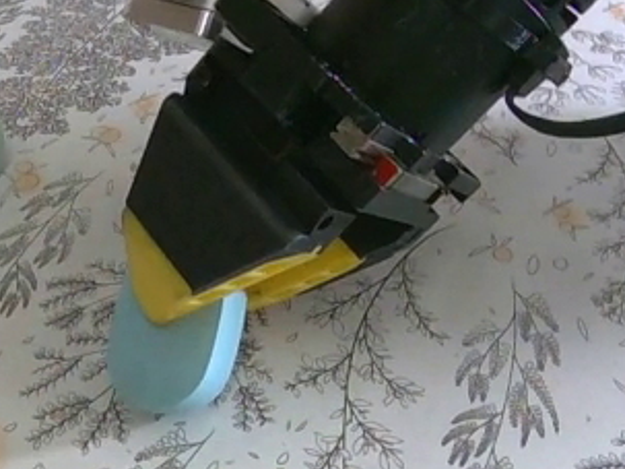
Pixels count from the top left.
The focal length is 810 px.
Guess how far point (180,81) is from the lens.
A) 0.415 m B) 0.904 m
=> A
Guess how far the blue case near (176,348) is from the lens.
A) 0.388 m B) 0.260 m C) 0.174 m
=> B
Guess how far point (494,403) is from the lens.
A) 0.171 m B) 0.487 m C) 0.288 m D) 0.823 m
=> C
